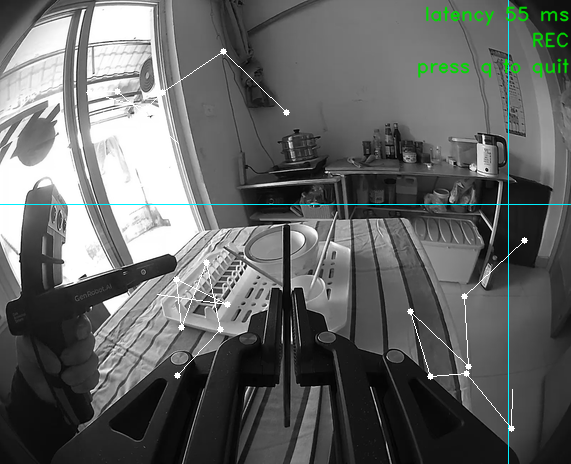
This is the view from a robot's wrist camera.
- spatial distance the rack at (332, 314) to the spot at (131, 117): 3537mm.
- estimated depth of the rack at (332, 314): 322mm.
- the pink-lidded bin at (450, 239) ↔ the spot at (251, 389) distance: 1292mm.
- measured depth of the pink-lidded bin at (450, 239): 1016mm.
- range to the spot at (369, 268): 425mm.
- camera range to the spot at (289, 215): 1490mm.
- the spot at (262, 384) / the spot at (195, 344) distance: 327mm.
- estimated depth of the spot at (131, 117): 2248mm.
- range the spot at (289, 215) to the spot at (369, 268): 1097mm.
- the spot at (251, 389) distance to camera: 242mm.
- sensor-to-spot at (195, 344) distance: 328mm.
